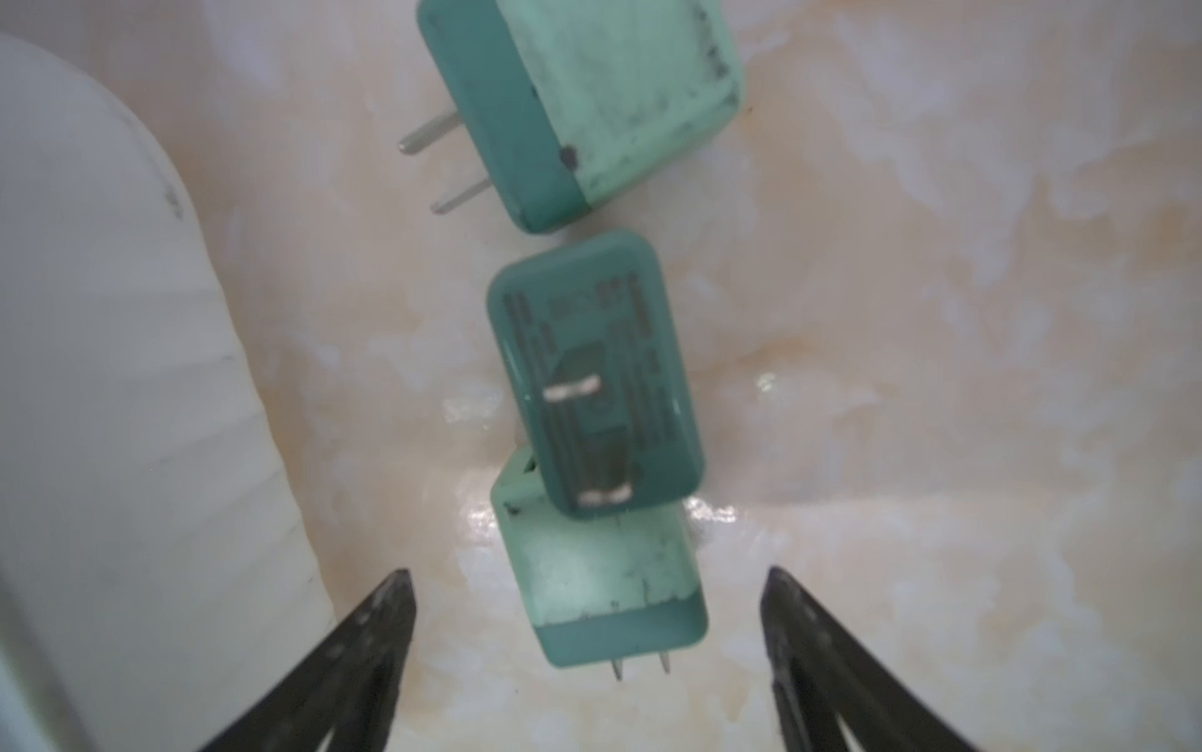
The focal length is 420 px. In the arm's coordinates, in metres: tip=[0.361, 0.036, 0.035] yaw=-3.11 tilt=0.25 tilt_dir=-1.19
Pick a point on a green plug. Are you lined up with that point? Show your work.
Green plug: pixel (607, 575)
Spot straight below the gripper: (594, 609)
Error right in the picture ≈ 0.003 m
Error up in the picture ≈ 0.014 m
Picture right, in the arm's axes = (cos(yaw), sin(yaw)) = (cos(-3.11), sin(-3.11)) = (-1.000, -0.032)
Picture up, in the arm's axes = (-sin(yaw), cos(yaw)) = (0.032, -1.000)
Move = error right · picture right + error up · picture up = 0.003 · (-1.000, -0.032) + 0.014 · (0.032, -1.000) = (-0.003, -0.014) m
Target = tip + move = (0.361, 0.036) + (-0.003, -0.014) = (0.358, 0.022) m
Distance to move = √((-0.003)² + (-0.014)²) = 0.014 m
Lined up (within 0.02 m)? 0.014 < 0.02, so yes
